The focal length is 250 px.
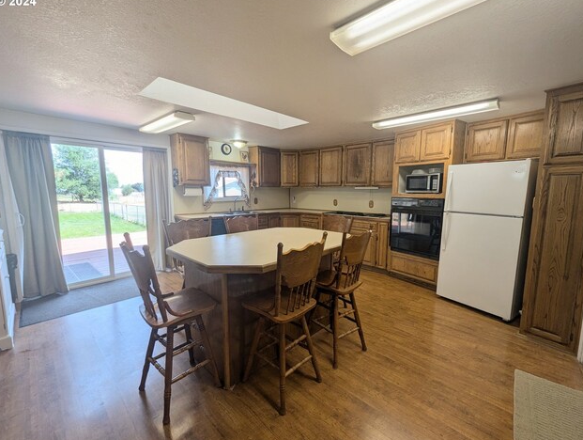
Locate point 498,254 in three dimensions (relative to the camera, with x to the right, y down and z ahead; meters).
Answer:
(2.25, 0.37, 2.72)

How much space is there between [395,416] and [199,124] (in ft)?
12.5

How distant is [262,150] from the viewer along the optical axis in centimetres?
538

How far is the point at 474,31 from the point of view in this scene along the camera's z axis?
1.42 meters

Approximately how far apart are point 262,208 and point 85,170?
128 inches

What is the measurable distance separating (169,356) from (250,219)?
198 cm

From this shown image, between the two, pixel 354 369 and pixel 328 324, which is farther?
pixel 328 324

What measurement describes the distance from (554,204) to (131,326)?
4.21 metres

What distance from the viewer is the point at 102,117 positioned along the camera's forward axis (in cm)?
326

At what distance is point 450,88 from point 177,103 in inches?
106

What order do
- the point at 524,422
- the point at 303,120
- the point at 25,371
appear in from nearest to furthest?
1. the point at 524,422
2. the point at 25,371
3. the point at 303,120

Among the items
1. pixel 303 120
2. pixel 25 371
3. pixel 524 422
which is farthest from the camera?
pixel 303 120

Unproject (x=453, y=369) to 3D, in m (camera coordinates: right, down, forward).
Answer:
(1.30, 1.19, 2.01)

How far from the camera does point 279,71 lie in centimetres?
195

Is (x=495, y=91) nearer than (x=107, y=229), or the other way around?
(x=495, y=91)

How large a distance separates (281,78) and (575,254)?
295cm

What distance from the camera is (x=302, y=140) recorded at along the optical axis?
4.73 meters

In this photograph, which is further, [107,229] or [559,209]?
[107,229]

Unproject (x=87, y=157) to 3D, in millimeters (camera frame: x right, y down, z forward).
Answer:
(-2936, -903, 3670)

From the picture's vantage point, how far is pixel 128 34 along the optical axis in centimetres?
149

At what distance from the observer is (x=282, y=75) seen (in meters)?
2.01

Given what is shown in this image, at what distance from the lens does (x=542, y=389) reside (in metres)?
1.80

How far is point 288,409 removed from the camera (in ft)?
5.35
